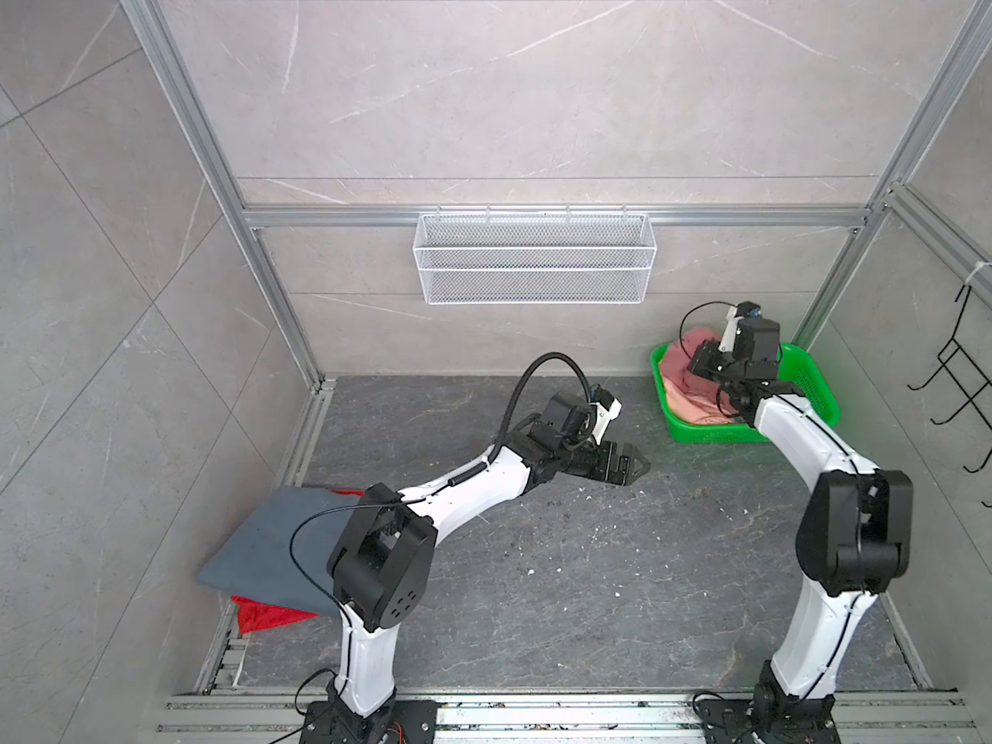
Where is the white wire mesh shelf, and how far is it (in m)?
(500, 265), 0.955 m
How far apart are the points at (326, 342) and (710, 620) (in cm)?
103.1
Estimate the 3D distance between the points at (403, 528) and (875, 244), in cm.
103.0
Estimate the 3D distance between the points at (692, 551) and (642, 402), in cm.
38.7
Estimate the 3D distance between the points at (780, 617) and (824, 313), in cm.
66.5
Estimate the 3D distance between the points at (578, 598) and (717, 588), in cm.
25.6
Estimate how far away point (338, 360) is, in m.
1.236
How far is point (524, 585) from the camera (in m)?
0.902
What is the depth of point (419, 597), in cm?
54.0
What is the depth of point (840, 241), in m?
0.995
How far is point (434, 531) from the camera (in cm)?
49.9
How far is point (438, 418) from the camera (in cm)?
115.1
